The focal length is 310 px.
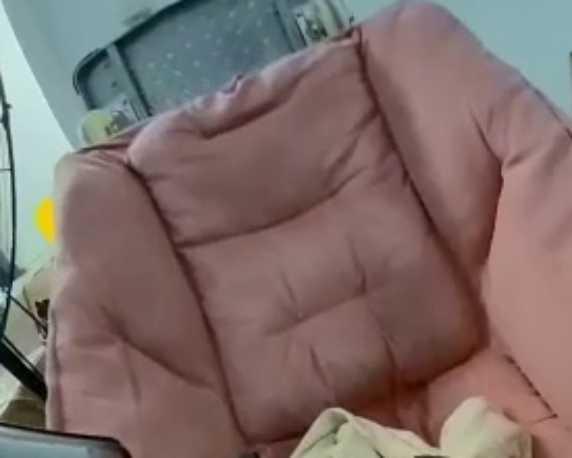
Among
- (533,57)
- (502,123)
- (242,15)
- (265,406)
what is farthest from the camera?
(533,57)

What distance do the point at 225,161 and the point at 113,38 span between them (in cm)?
61.4

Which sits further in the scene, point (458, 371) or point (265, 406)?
point (265, 406)

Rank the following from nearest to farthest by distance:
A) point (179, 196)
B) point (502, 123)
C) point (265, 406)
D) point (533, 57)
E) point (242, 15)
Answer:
point (502, 123), point (265, 406), point (179, 196), point (242, 15), point (533, 57)

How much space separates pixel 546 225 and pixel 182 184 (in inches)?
17.95

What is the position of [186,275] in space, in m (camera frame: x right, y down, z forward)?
(-0.148, 0.065, 0.458)

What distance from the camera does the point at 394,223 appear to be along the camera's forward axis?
42.2cm

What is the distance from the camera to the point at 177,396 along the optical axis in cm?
34.2

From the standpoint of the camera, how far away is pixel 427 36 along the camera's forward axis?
394 millimetres

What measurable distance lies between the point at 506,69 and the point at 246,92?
338 millimetres

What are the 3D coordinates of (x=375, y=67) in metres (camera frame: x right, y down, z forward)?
(0.126, -0.245, 0.452)

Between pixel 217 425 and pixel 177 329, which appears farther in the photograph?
pixel 177 329

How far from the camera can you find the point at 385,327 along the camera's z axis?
0.395m

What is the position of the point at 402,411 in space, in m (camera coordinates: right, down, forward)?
(0.157, 0.244, 0.361)

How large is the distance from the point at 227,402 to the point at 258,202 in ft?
0.934

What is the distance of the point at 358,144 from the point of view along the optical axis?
0.450m

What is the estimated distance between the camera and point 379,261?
1.371 ft

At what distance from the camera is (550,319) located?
0.229 m

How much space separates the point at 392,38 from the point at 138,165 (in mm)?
415

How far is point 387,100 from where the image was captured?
0.442m

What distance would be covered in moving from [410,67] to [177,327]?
47.2cm

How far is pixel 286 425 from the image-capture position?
0.382 m

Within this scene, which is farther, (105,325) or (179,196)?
(179,196)
